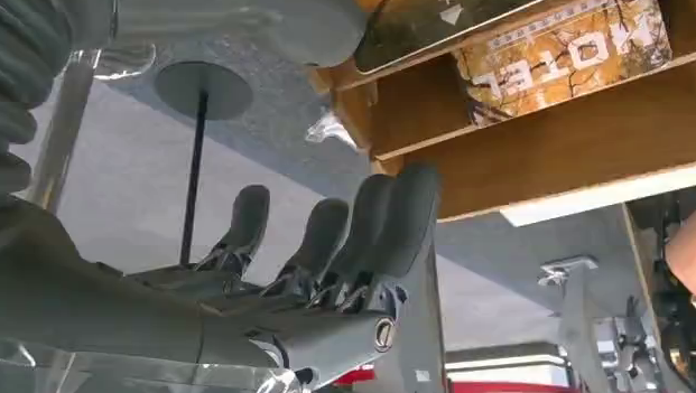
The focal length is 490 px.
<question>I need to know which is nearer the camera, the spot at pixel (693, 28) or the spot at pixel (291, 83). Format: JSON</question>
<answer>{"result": "spot at pixel (693, 28)"}</answer>
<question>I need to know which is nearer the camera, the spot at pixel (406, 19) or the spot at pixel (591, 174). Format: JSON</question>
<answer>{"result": "spot at pixel (406, 19)"}</answer>
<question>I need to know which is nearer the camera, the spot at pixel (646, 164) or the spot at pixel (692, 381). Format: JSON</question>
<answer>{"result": "spot at pixel (646, 164)"}</answer>
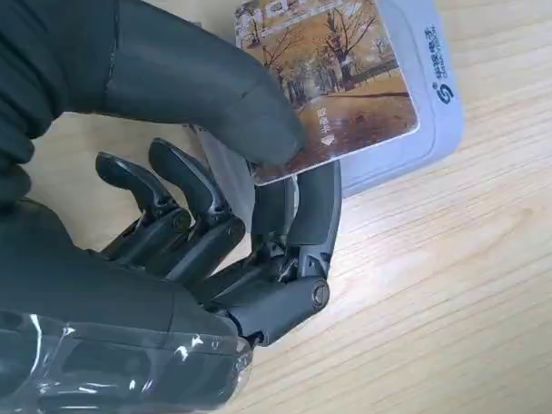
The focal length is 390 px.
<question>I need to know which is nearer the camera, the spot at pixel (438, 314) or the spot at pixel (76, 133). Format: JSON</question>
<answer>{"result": "spot at pixel (76, 133)"}</answer>
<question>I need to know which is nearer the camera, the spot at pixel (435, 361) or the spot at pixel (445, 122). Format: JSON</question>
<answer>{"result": "spot at pixel (445, 122)"}</answer>
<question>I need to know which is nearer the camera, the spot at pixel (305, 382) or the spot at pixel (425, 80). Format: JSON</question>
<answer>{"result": "spot at pixel (425, 80)"}</answer>
